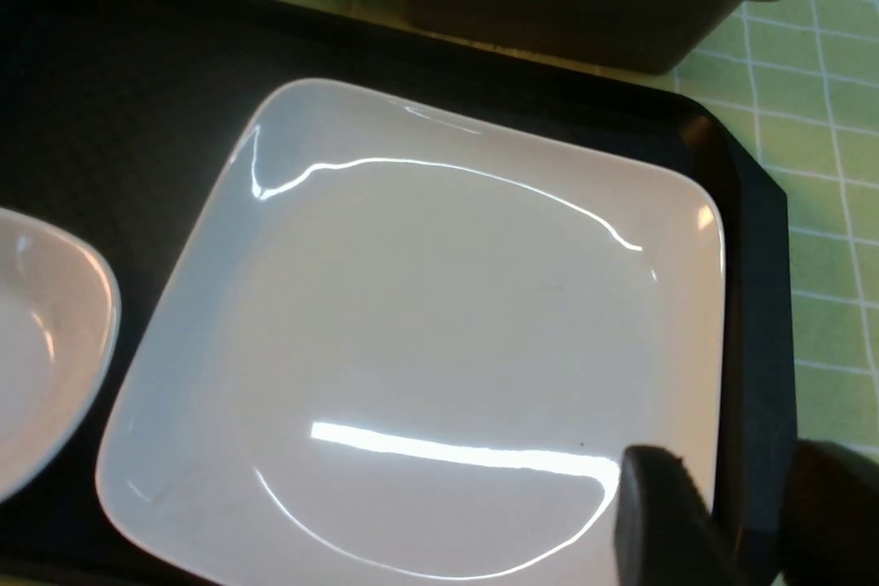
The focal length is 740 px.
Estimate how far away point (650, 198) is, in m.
0.38
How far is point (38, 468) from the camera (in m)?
0.27
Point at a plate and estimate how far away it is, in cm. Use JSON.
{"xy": [436, 326], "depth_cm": 34.0}
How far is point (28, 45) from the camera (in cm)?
38.1
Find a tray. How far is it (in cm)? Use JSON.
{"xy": [93, 107], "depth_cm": 37.0}
